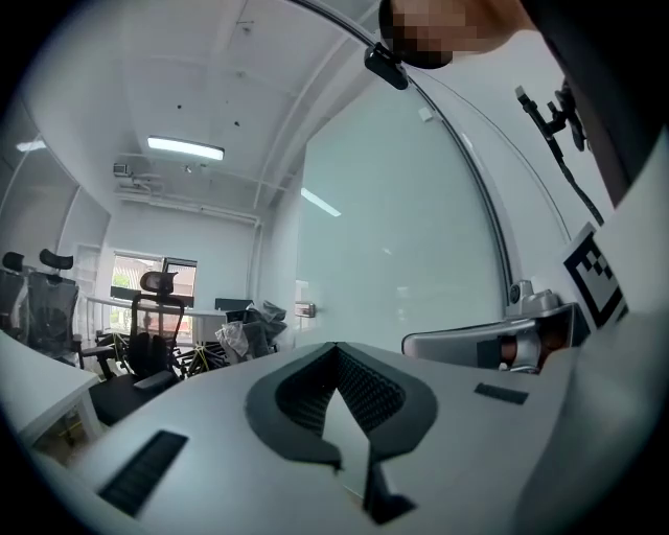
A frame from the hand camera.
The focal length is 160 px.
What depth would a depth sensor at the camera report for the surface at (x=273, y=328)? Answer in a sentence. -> Seen from the camera, the surface at (x=273, y=328) lies at a depth of 71.6 inches.
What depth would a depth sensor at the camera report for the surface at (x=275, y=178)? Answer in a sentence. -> Seen from the camera, the surface at (x=275, y=178) lies at a depth of 101.0 inches.
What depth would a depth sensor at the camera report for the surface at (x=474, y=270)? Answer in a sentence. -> Seen from the camera, the surface at (x=474, y=270) lies at a depth of 13.8 inches.
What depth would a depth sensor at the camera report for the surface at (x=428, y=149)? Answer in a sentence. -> Seen from the camera, the surface at (x=428, y=149) lies at a depth of 18.1 inches.
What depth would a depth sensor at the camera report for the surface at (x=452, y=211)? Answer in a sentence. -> Seen from the camera, the surface at (x=452, y=211) lies at a depth of 15.9 inches.
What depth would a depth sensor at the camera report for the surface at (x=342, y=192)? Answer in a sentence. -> Seen from the camera, the surface at (x=342, y=192) lies at a depth of 29.8 inches.
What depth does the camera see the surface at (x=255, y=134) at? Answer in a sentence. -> The photo places the surface at (x=255, y=134) at a depth of 78.1 inches.
